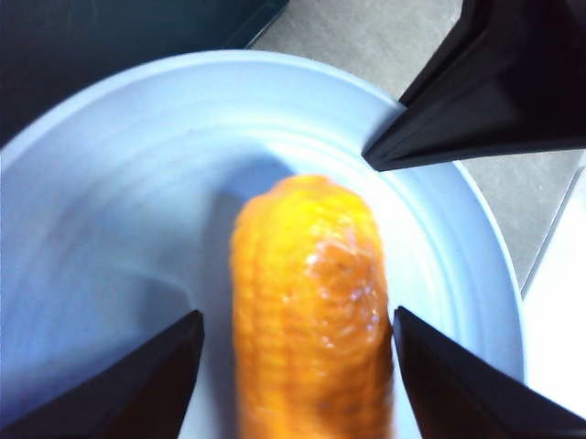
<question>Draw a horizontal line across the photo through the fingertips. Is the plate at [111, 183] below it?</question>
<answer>no</answer>
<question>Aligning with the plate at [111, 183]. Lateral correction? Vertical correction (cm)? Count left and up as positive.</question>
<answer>[+5.6, +3.8]</answer>
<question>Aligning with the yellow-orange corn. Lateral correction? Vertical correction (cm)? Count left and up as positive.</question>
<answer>[-0.2, +1.3]</answer>
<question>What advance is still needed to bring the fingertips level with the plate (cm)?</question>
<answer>1.4</answer>
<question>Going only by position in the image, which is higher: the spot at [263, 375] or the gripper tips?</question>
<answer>the gripper tips</answer>
